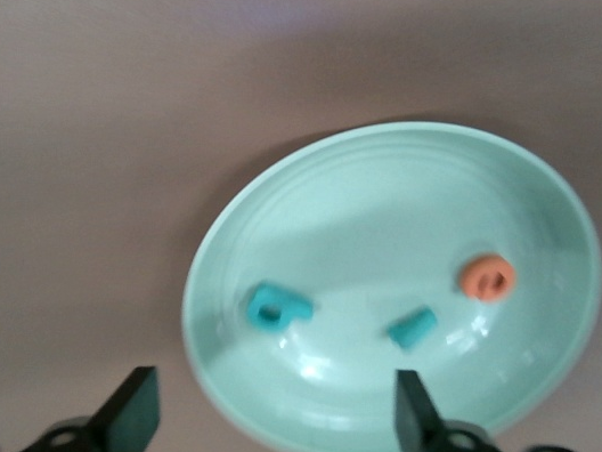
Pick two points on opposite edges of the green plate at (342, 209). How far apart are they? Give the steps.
Actual size ≈ 19.6 cm
Opposite edges: (189, 356), (594, 228)
Size in pixels = sqrt((594 - 189)^2 + (356 - 228)^2) = 425 px
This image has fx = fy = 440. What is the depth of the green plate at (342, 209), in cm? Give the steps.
Depth = focal length * actual size / size in pixels = 440 * 19.6 / 425 = 20.3 cm
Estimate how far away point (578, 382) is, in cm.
26.9
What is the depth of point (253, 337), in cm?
23.3
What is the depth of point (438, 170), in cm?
19.8
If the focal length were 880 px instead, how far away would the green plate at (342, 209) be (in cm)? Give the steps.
Depth = focal length * actual size / size in pixels = 880 * 19.6 / 425 = 40.6 cm
